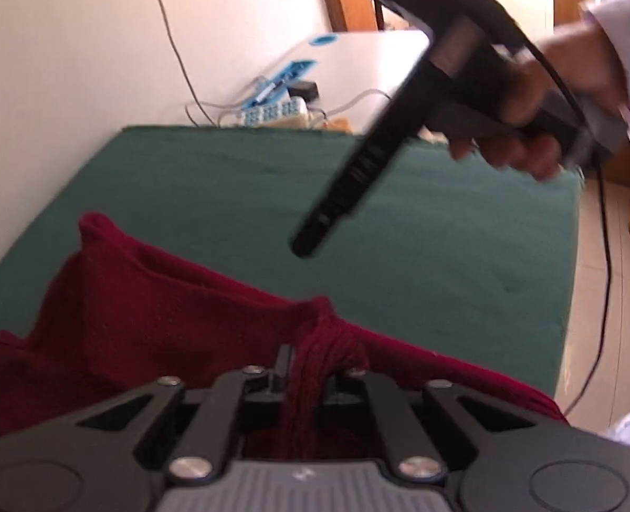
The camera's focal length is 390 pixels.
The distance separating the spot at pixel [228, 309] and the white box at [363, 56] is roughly 0.886 m.
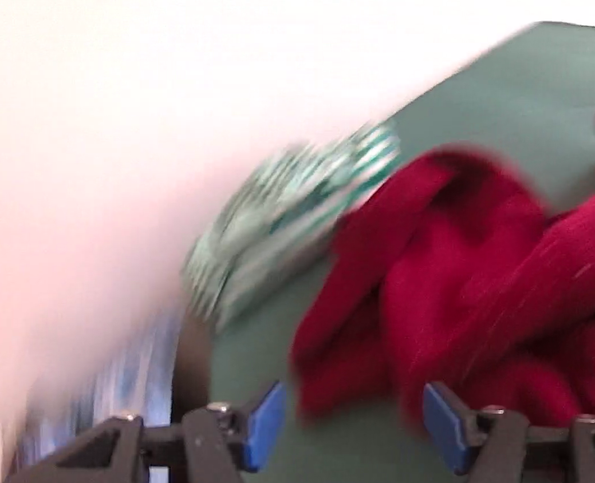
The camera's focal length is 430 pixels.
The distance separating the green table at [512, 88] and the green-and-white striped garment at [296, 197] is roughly 0.343 m.
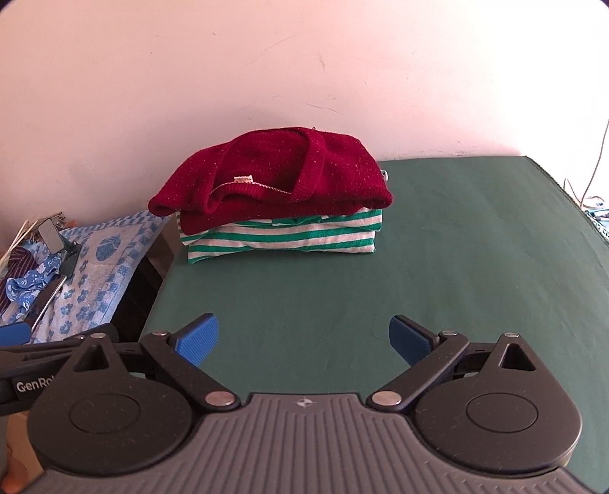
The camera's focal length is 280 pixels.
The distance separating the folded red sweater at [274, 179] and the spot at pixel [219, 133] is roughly 0.265 m.
